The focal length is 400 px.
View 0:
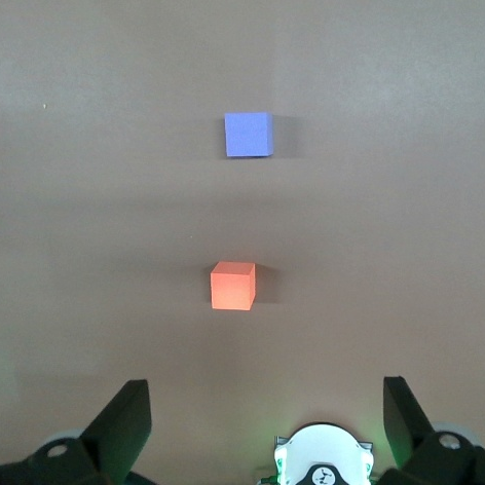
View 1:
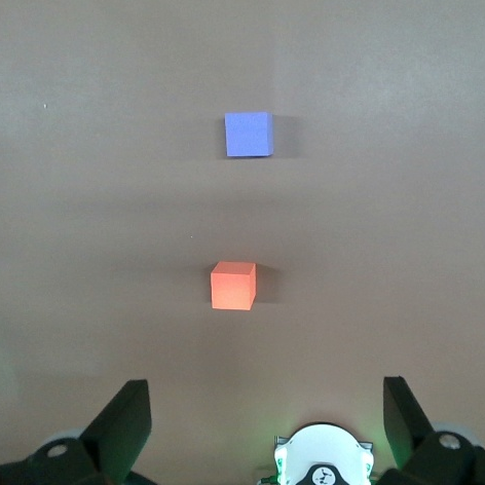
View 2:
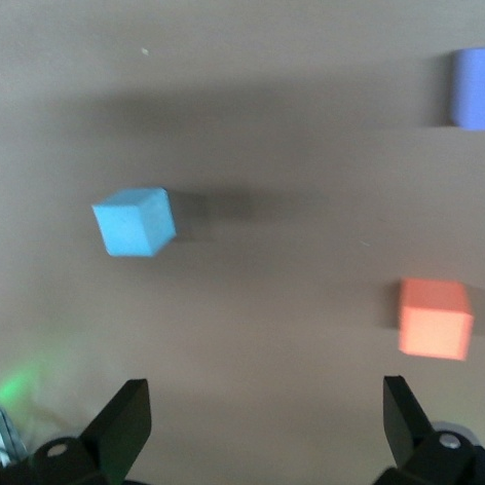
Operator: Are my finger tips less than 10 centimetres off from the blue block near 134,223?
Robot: Nope
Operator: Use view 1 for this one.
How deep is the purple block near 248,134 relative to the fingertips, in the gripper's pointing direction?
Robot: 41.7 centimetres
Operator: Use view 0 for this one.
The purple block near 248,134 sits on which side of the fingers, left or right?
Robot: Left
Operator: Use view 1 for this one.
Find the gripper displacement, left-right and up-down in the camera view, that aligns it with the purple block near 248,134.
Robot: Left by 4.9 centimetres, then up by 16.2 centimetres
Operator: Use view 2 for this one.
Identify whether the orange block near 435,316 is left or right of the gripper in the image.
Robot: Right
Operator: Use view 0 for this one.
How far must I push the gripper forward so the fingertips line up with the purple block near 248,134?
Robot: 41.7 centimetres
